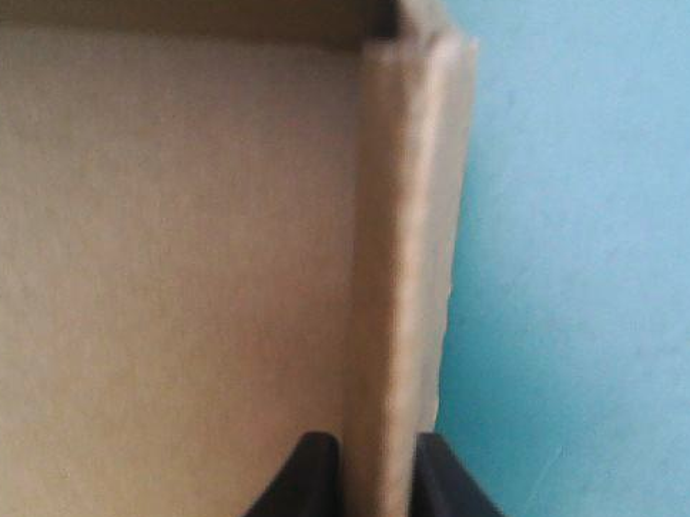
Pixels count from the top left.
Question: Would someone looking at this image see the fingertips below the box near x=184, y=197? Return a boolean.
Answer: true

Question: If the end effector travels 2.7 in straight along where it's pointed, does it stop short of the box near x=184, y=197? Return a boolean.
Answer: true

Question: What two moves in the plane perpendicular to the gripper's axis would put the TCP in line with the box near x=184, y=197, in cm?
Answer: left: 5.1; up: 3.1

